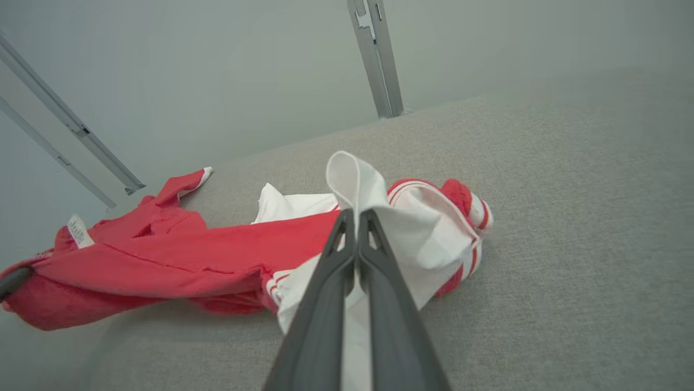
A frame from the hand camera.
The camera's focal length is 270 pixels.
(1) The garment at (179, 256) — depth?
Solution: Roughly 8.4 inches.
(2) From where this photo was taken, how far away is pixel (182, 195)?
Solution: Roughly 18.3 inches.
(3) Pixel (205, 307) or pixel (46, 190), which one's closer?
Solution: Pixel (205, 307).
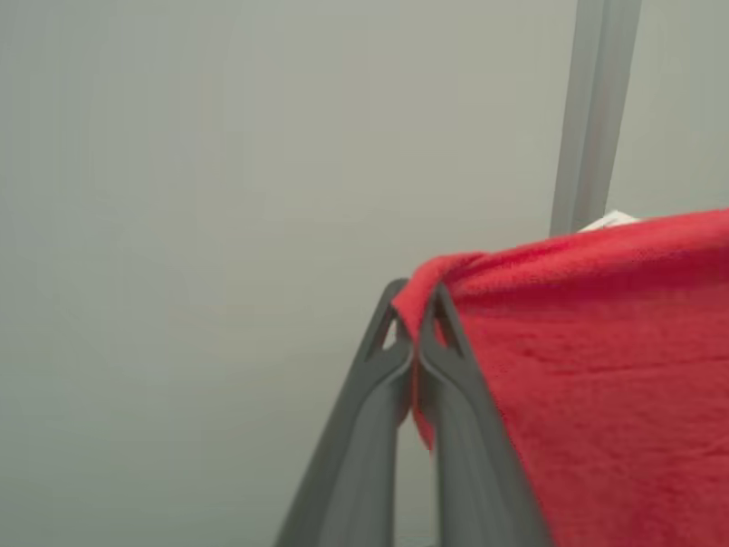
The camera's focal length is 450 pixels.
(4) Pixel (6, 93) — depth?
Solution: Roughly 12.1 inches.
(5) From where this photo was taken, how far away is pixel (177, 317)?
Solution: Roughly 16.2 inches.
(6) Pixel (428, 92) or pixel (307, 399), which one's closer?
Solution: Pixel (428, 92).
